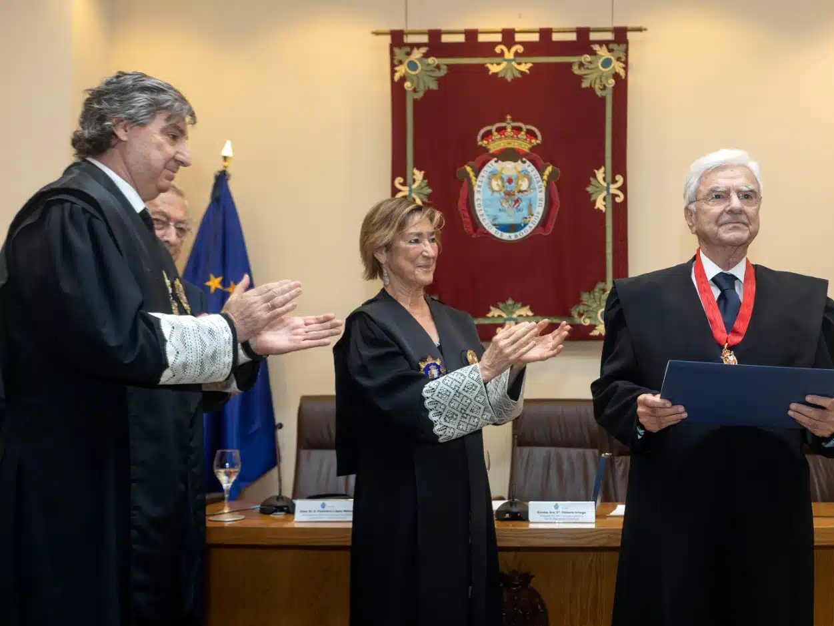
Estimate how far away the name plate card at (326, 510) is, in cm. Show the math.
Edges: (294, 510), (352, 510)
Actual size across the view ≈ 17.6 cm
Size in pixels = 352 − 294 = 58 px
Focal length ≈ 910 px
Distance from the camera = focal length × actual size / size in pixels = 910 × 17.6 / 58 = 276.1 cm
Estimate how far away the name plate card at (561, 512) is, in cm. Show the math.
Edges: (528, 512), (595, 512)
Actual size across the view ≈ 20.2 cm
Size in pixels = 595 − 528 = 67 px
Distance from the camera = focal length × actual size / size in pixels = 910 × 20.2 / 67 = 274.4 cm
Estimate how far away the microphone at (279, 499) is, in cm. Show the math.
Edges: (282, 422), (264, 514)
Actual size across the view ≈ 30.0 cm
Size in pixels = √((282 − 264)² + (514 − 422)²) = 94 px
Distance from the camera = focal length × actual size / size in pixels = 910 × 30.0 / 94 = 290.4 cm
